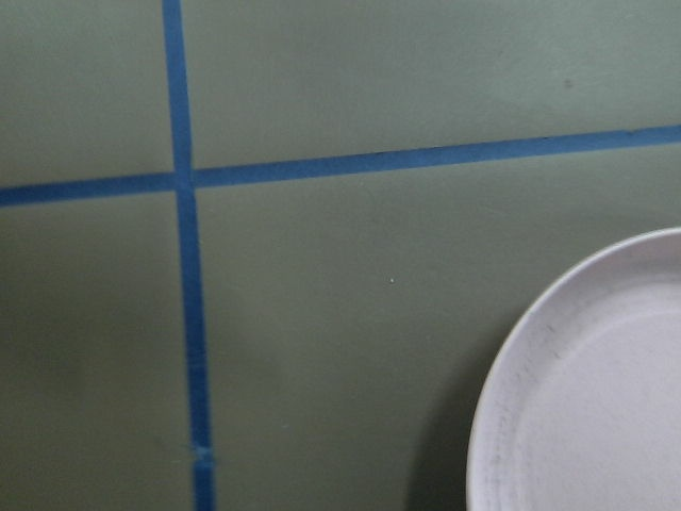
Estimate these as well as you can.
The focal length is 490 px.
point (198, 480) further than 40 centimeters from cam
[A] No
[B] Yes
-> [A]
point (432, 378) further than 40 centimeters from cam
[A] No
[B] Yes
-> [A]
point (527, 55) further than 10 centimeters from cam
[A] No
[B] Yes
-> [B]
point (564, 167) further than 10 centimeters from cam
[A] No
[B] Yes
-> [B]
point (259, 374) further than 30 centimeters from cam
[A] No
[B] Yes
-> [A]
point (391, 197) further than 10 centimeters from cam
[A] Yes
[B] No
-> [A]
